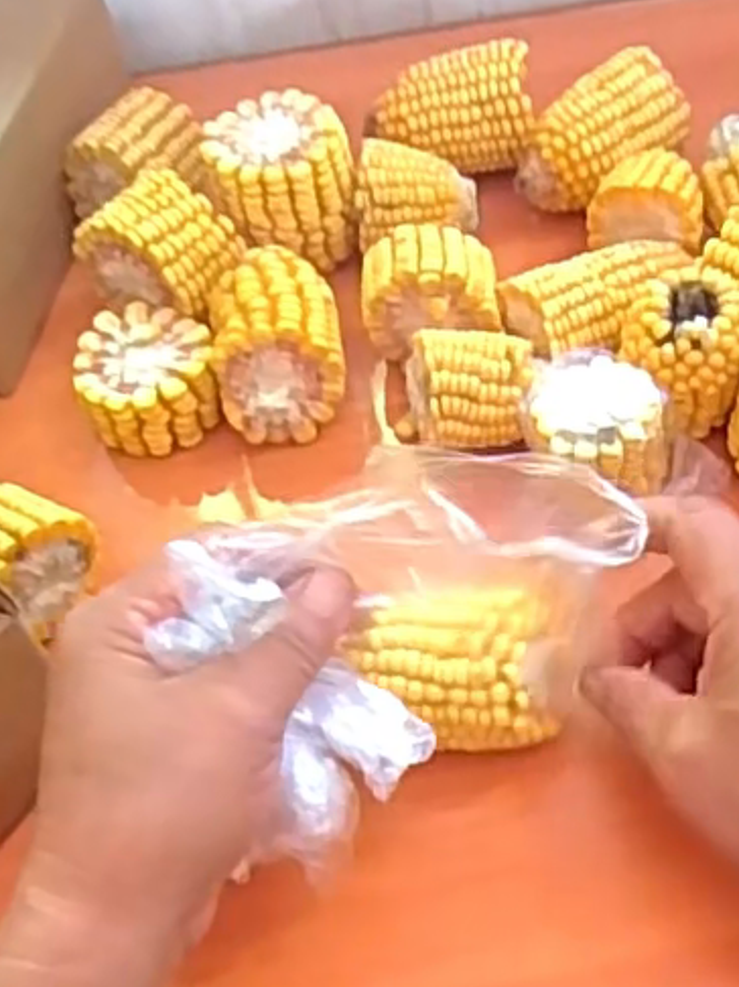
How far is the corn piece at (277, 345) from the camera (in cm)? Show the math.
Edges: (271, 245), (296, 445)
True size ~ 7.9 cm
Size in the image = sqrt((296 - 271)**2 + (445 - 245)**2) = 202 px
Focal length ~ 1170 px
Depth = focal length * true size / size in the image = 1170 * 7.9 / 202 = 45.8 cm
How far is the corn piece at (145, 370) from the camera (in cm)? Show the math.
Edges: (141, 302), (141, 457)
True size ~ 6.3 cm
Size in the image = 457 - 302 = 155 px
Depth = focal length * true size / size in the image = 1170 * 6.3 / 155 = 47.6 cm
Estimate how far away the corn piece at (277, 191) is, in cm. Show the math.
Edges: (315, 96), (317, 268)
True size ~ 7.3 cm
Size in the image = sqrt((317 - 315)**2 + (268 - 96)**2) = 172 px
Depth = focal length * true size / size in the image = 1170 * 7.3 / 172 = 49.7 cm
